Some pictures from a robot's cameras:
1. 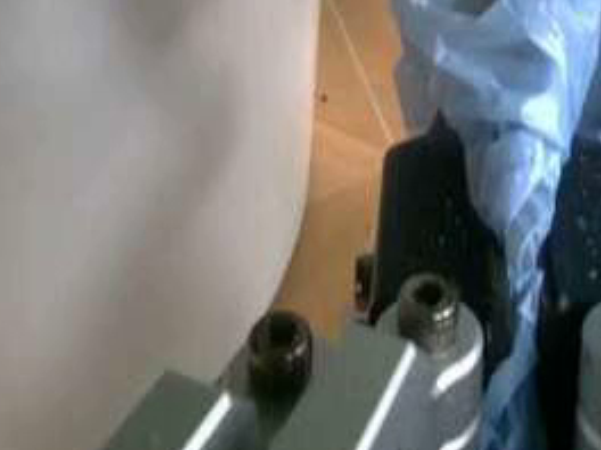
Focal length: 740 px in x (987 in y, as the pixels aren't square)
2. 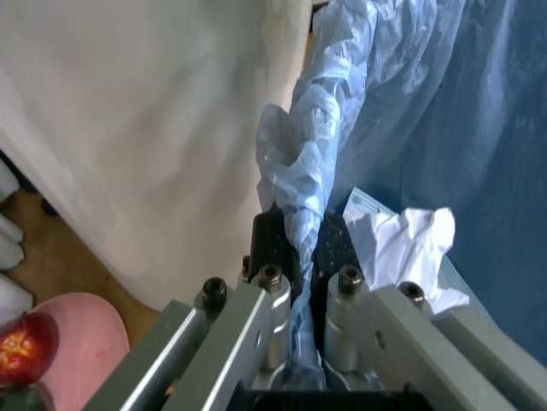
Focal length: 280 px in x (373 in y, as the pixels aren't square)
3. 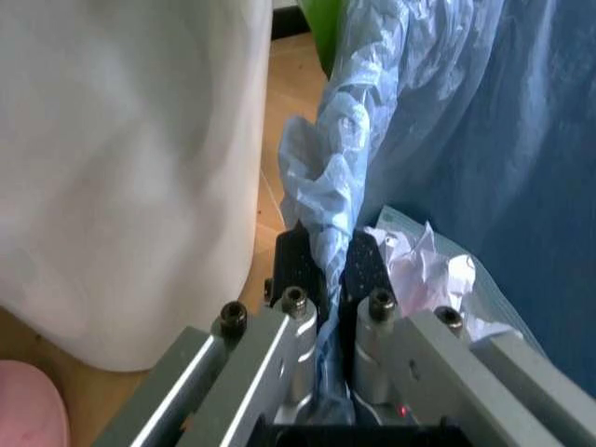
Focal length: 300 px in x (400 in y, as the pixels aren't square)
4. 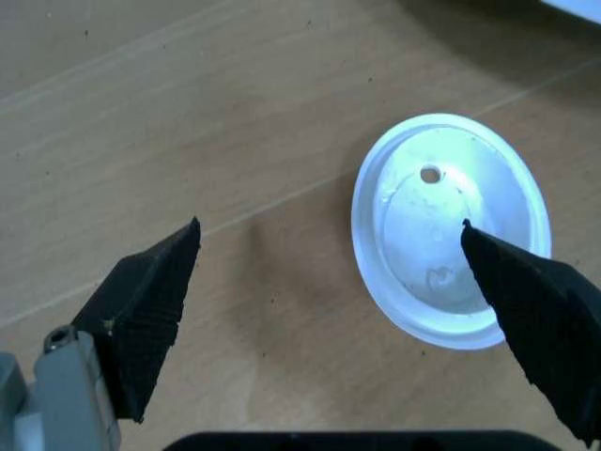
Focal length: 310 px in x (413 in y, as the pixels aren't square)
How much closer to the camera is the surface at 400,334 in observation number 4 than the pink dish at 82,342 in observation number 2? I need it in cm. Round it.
27

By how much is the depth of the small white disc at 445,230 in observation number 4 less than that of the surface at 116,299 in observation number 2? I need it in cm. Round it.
30

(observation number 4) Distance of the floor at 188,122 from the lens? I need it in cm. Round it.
22

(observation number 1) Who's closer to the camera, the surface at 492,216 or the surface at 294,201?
surface at 492,216

